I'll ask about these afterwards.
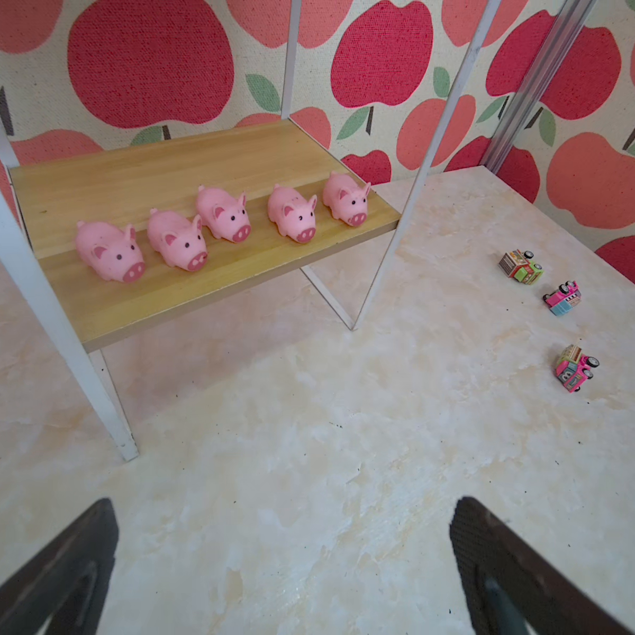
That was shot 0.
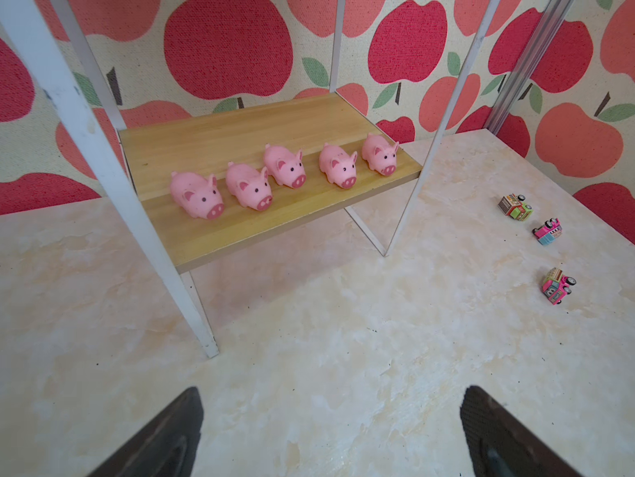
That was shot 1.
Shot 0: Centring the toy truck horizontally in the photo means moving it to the left.
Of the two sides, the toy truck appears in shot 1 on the right.
